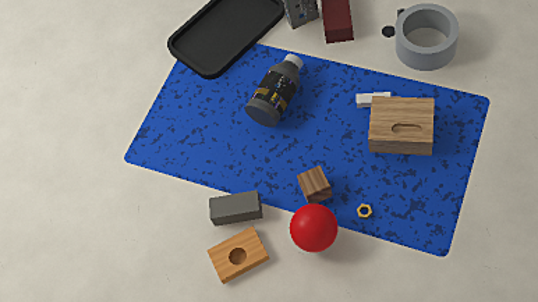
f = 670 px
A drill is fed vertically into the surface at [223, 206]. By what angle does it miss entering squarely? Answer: 0 degrees
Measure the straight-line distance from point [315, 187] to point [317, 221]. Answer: 2.8 inches
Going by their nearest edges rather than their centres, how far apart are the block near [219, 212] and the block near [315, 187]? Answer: 2.4 inches
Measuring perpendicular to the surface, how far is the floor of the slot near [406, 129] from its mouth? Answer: 0.3 inches
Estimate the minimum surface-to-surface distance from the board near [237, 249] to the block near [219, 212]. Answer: 0.6 inches
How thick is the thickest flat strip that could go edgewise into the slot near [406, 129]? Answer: 0.7 inches
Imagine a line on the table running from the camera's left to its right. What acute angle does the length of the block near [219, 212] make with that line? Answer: 6 degrees
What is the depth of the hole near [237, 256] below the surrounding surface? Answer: 0.6 inches
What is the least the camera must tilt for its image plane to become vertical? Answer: 60 degrees
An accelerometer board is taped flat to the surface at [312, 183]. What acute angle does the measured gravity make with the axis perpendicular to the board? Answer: 1 degree
